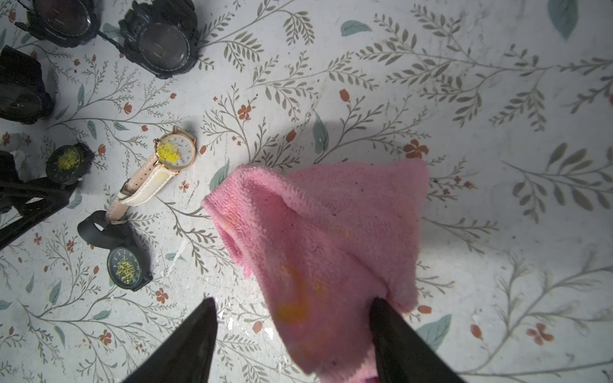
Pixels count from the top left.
On which side of the beige watch at (173,156), left or right as the camera sees it, should a brace go so it doesn't tip when the gripper pulls it sideways?
right
If I poke the beige watch at (173,156) on its left side, will it slide toward the centre of the photo?
yes
Should a planner that only sees the right half of the picture be able to grasp the dark watch at (126,264)?
no
